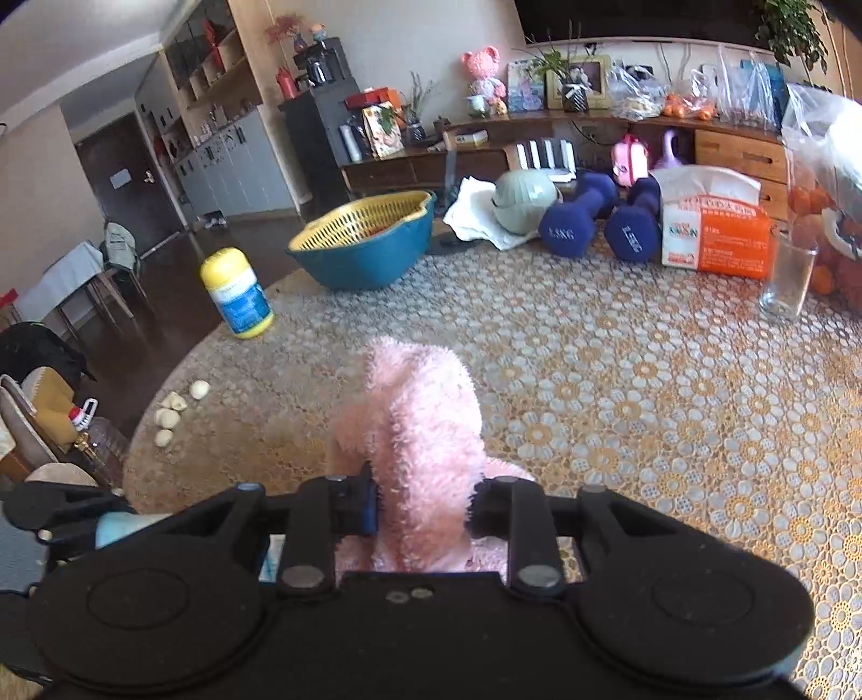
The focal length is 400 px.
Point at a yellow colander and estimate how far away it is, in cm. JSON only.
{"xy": [366, 242], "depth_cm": 41.2}
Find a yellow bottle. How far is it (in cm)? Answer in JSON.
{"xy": [236, 293], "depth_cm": 44.1}
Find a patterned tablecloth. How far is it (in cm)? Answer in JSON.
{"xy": [619, 377], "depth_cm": 27.8}
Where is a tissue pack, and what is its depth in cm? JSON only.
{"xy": [710, 226], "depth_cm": 30.6}
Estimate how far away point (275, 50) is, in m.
2.14
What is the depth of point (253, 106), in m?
2.59
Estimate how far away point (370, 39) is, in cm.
185.4
